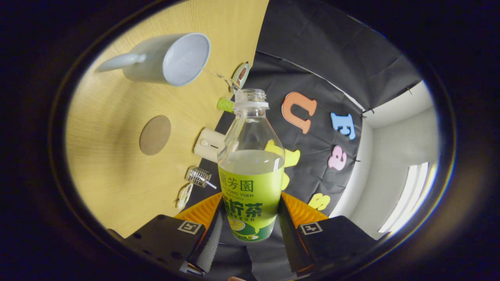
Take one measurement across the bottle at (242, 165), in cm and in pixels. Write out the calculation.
Actual size ≈ 5.3 cm
Edges: (218, 165), (283, 165)
Apparent size = 283 - 218 = 65 px
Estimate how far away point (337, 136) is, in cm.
96.4
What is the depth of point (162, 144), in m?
0.30
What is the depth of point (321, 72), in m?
0.84
